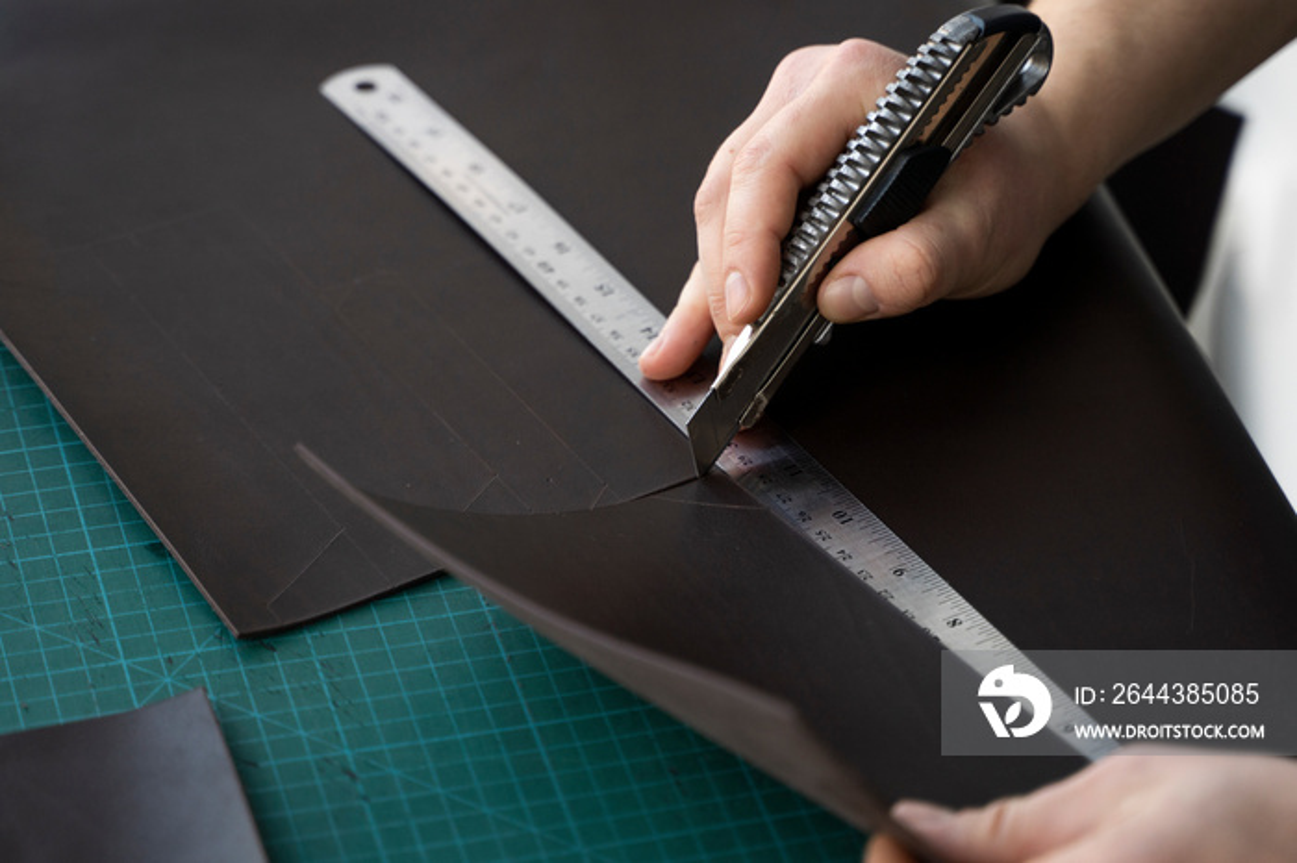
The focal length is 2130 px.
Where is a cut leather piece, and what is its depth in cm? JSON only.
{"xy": [729, 639], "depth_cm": 56.4}
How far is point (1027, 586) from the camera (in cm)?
60.2
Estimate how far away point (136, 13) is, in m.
0.81
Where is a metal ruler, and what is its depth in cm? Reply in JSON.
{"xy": [677, 399], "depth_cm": 66.0}
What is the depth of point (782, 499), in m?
0.62
